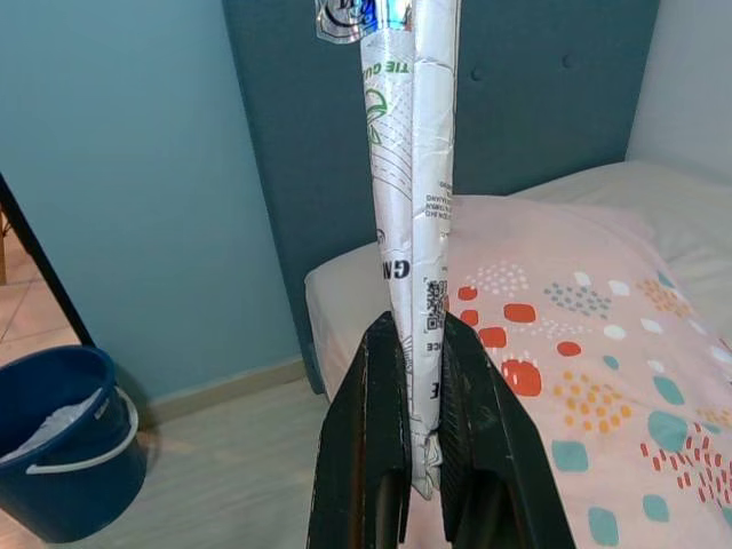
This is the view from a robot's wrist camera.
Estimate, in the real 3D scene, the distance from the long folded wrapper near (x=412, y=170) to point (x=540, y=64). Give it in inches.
My estimate is 37.0 in.

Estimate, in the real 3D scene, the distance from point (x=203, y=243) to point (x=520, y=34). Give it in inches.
My estimate is 28.3 in.

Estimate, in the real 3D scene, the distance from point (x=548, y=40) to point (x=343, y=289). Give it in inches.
My estimate is 23.6 in.

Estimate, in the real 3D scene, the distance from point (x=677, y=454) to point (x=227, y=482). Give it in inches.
My estimate is 35.2 in.

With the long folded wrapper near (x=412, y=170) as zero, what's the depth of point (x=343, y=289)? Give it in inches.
Approximately 28.7 in.

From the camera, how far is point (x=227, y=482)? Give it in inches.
That's 38.9 in.

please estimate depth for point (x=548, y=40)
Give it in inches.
Around 34.2 in.

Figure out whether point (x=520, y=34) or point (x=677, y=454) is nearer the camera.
Point (x=677, y=454) is closer to the camera.

